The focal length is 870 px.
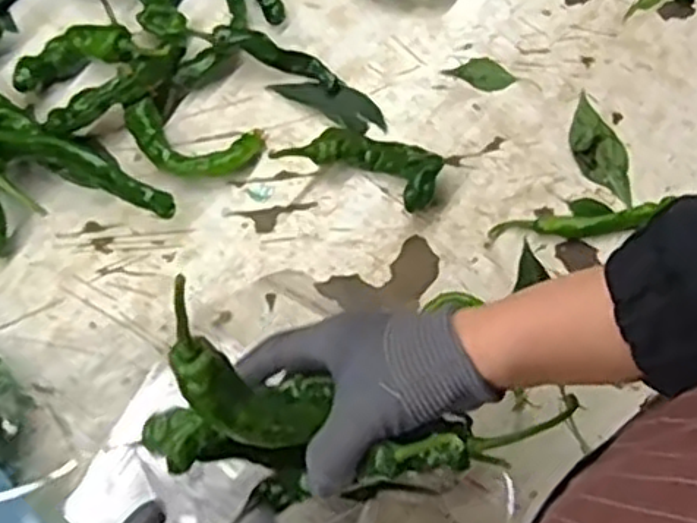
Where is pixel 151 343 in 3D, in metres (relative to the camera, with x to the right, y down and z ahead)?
(-0.118, 0.049, 0.565)

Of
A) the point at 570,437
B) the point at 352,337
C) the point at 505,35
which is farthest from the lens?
the point at 505,35

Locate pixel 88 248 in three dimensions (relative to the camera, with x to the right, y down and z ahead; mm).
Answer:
(-163, -10, 586)

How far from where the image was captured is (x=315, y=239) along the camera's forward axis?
0.570 m

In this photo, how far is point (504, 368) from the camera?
0.399 meters

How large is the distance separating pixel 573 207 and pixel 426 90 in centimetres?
12.7

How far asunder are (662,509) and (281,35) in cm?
43.1

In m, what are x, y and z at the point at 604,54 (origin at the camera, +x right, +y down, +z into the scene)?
(0.175, -0.142, 0.573)

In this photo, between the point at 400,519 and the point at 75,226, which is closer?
the point at 400,519

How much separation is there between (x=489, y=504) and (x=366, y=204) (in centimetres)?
20.1

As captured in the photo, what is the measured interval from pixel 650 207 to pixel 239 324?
0.888 ft

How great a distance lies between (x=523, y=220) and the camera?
0.553 m

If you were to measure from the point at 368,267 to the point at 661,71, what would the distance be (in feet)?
0.787

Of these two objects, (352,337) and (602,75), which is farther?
(602,75)

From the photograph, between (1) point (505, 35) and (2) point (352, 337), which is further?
(1) point (505, 35)

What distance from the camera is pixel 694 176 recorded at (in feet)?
1.803

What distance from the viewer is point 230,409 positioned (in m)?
0.386

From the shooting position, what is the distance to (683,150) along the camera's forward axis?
55.3 cm

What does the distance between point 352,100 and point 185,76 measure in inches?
4.31

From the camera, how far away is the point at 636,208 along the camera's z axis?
54.0 centimetres

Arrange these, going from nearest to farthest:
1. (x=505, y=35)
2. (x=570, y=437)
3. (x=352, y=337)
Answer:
1. (x=352, y=337)
2. (x=570, y=437)
3. (x=505, y=35)

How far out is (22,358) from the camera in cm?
57.7

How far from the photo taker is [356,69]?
0.590m
